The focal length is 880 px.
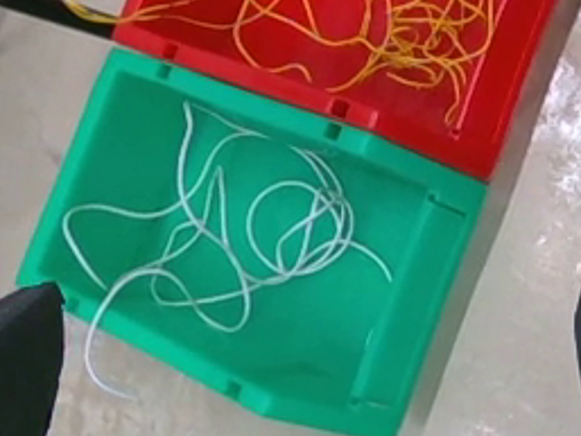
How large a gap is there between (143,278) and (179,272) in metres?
0.020

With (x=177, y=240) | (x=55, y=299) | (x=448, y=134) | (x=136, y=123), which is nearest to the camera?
(x=55, y=299)

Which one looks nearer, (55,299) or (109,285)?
(55,299)

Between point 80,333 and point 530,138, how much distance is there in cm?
26.3

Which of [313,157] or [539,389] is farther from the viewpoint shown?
[313,157]

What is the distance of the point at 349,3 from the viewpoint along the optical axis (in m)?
0.441

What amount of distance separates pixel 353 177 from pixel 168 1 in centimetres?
12.2

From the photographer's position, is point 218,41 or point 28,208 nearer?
point 218,41

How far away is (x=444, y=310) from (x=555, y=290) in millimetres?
52

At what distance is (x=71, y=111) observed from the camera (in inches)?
20.33

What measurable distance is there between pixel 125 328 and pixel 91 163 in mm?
80

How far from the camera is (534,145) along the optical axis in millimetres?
400

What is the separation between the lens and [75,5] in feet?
1.425

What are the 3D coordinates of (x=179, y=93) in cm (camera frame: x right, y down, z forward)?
(-4.9, -5.6, 39.7)

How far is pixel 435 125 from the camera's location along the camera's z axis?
405mm

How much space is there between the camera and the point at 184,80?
39.0 cm

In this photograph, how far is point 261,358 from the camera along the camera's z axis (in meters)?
0.407

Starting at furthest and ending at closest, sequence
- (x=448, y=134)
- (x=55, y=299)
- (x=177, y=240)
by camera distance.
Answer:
(x=177, y=240)
(x=448, y=134)
(x=55, y=299)

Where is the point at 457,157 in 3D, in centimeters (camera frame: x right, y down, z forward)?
(7.1, -2.6, 36.8)

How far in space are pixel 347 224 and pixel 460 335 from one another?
0.076 metres

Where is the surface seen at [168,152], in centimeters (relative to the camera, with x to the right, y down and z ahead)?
(-6.1, -3.4, 45.5)

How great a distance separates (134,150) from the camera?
0.433 meters

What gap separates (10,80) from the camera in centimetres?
53.9
